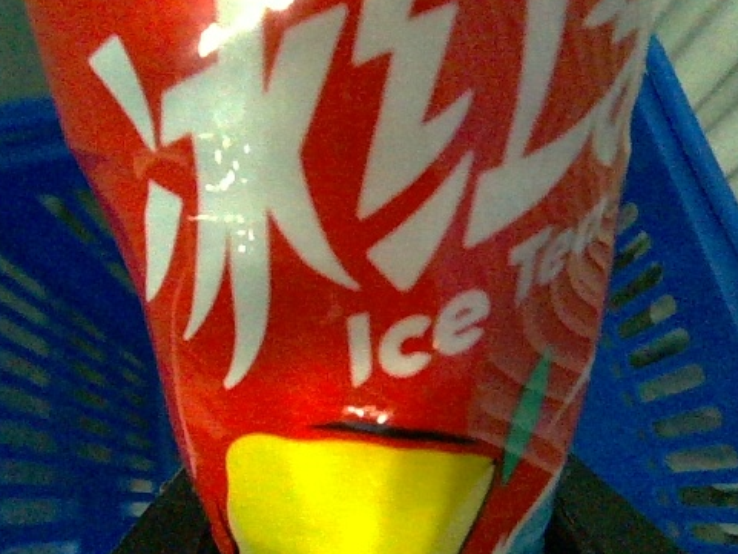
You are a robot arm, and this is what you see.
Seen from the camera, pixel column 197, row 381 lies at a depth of 61 mm.
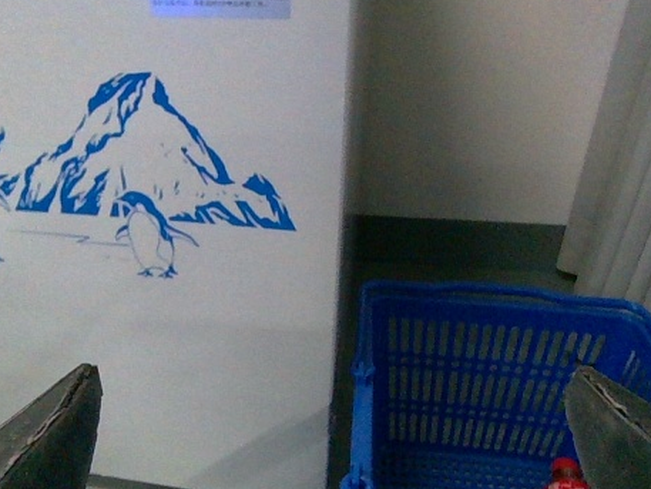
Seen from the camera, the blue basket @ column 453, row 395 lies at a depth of 731 mm.
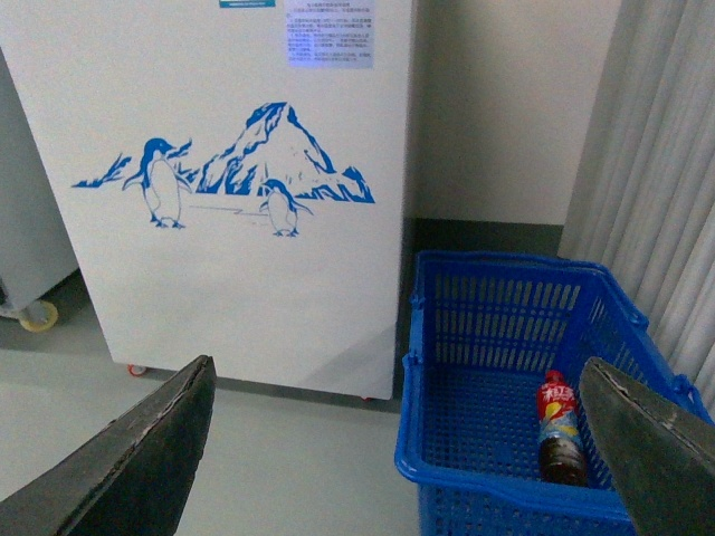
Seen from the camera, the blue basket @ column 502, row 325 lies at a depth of 801 mm.
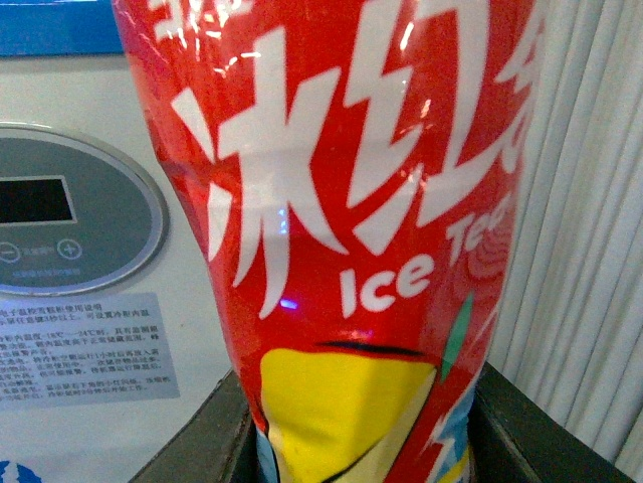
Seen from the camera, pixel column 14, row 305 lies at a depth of 209 mm.
